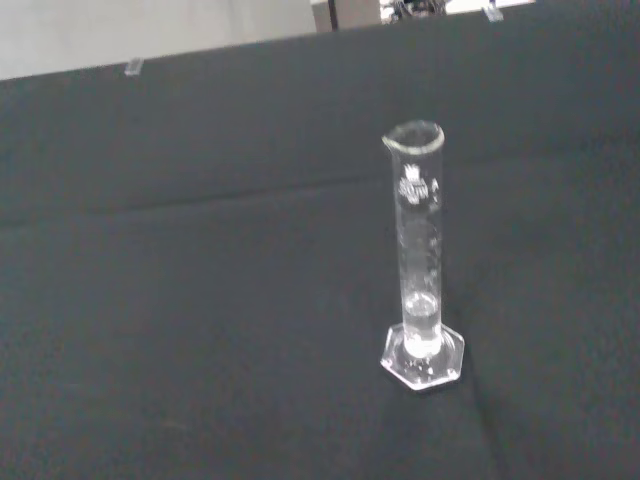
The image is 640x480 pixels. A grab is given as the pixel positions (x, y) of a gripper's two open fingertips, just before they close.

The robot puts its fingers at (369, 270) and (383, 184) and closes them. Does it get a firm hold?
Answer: No

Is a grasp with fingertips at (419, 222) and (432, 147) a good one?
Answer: Yes

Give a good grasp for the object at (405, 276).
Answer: [[369, 187], [464, 182]]

